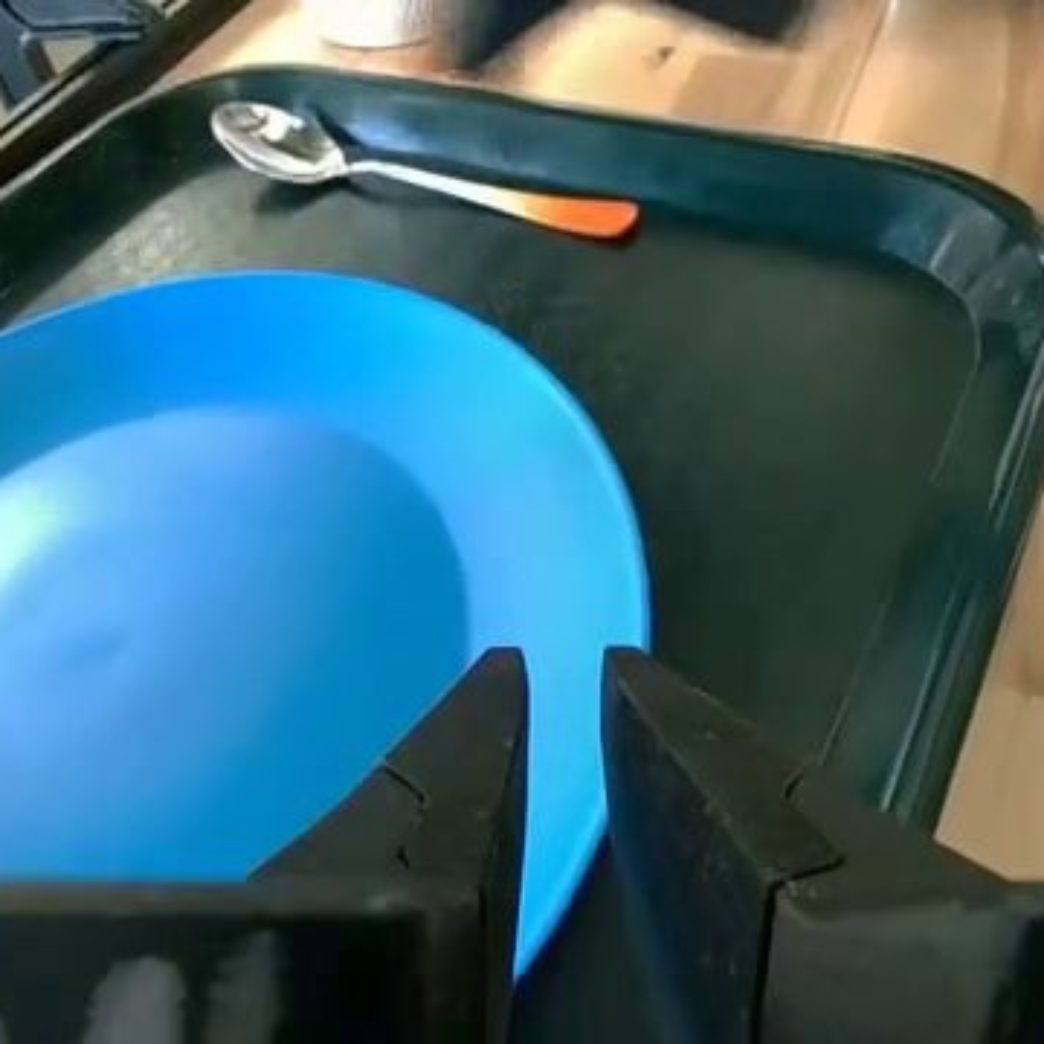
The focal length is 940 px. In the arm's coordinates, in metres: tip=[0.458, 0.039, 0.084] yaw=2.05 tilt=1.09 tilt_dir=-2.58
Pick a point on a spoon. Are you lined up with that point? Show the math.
Spoon: at (419, 178)
Spot straight below the gripper: (609, 949)
Gap right in the image ≈ -0.048 m
Gap up in the image ≈ 0.275 m
Image right, in the arm's axes = (cos(yaw), sin(yaw)) = (cos(2.05), sin(2.05)) = (-0.461, 0.887)
Image up, in the arm's axes = (-sin(yaw), cos(yaw)) = (-0.887, -0.461)
Move = gap right × image right + gap up × image up = -0.048 × (-0.461, 0.887) + 0.275 × (-0.887, -0.461) = (-0.222, -0.169) m
Target = tip + move = (0.458, 0.039) + (-0.222, -0.169) = (0.236, -0.130) m
Distance to move = √((-0.222)² + (-0.169)²) = 0.279 m
Lined up (within 0.02 m)? 0.279 ≥ 0.02, so no
